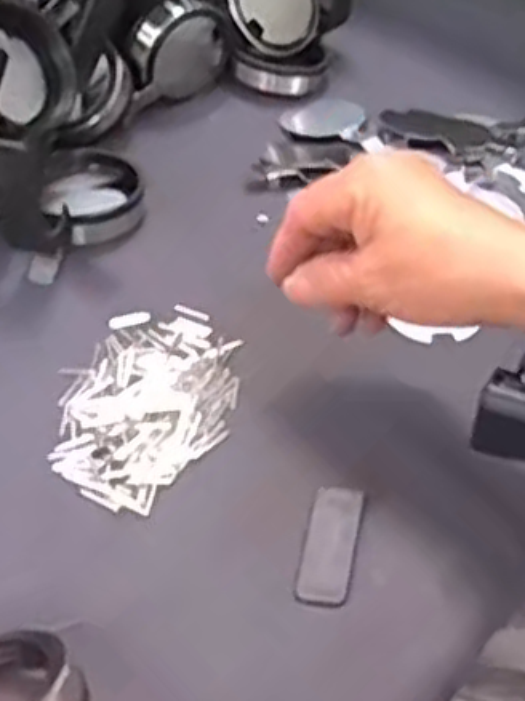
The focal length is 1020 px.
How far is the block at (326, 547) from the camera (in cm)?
43.6
